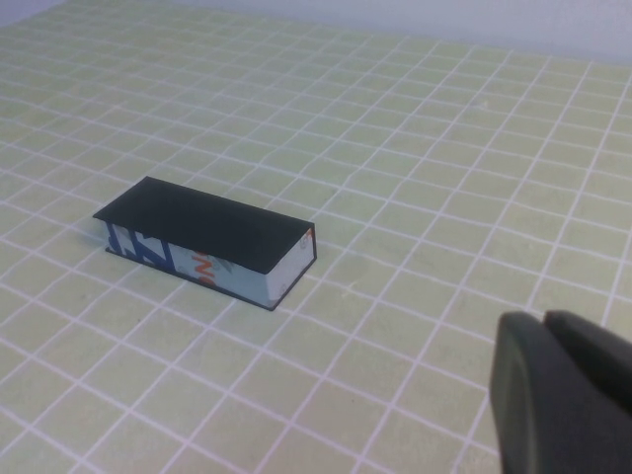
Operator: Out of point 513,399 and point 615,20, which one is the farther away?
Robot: Point 615,20 is the farther one.
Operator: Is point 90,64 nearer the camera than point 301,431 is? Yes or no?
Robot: No
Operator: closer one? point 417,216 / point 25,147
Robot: Point 417,216, I think.
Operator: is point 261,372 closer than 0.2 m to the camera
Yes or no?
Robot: No
